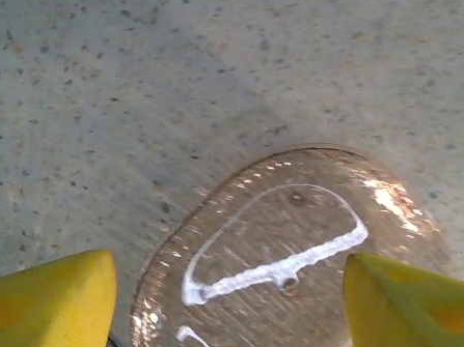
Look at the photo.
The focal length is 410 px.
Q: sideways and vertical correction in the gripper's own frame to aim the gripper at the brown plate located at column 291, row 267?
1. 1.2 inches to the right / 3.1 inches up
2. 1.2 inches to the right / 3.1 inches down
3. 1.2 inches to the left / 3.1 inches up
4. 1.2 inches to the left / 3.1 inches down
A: 2. 1.2 inches to the right / 3.1 inches down
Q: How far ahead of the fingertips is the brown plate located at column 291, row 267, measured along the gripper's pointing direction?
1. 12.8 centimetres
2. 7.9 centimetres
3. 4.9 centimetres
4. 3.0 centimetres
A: 2. 7.9 centimetres
